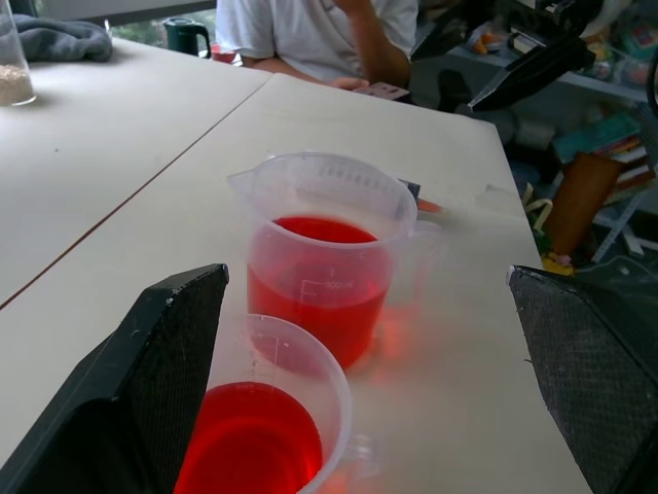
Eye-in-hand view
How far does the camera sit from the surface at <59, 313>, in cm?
25.5
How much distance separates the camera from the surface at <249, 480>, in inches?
7.0
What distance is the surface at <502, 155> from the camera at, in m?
0.577
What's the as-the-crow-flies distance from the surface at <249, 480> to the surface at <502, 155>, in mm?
543
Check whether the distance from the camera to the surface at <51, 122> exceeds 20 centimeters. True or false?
True
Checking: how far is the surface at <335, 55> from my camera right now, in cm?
95.6
